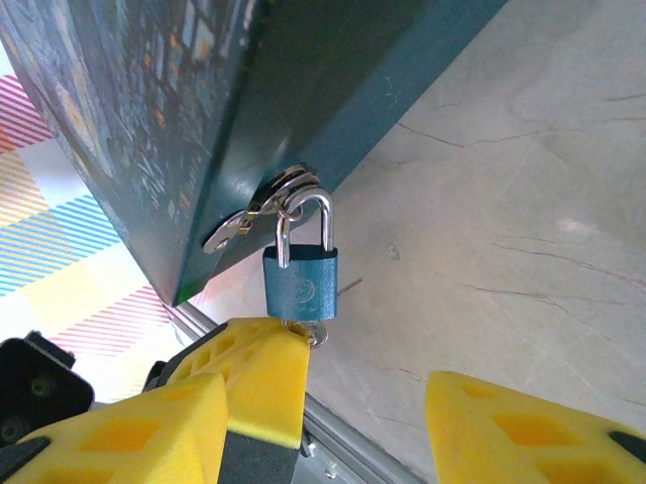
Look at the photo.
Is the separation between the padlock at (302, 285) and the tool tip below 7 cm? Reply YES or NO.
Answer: YES.
